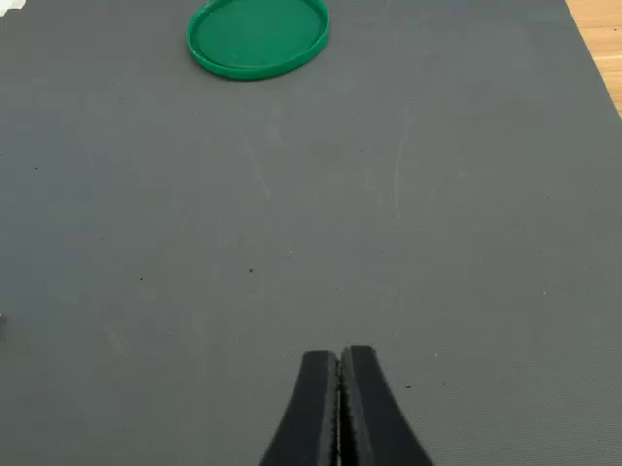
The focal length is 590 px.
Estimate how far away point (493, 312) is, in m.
0.24
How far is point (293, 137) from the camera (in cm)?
31.8
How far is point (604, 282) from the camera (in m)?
0.25
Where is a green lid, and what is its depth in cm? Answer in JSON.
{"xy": [259, 38], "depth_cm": 37.3}
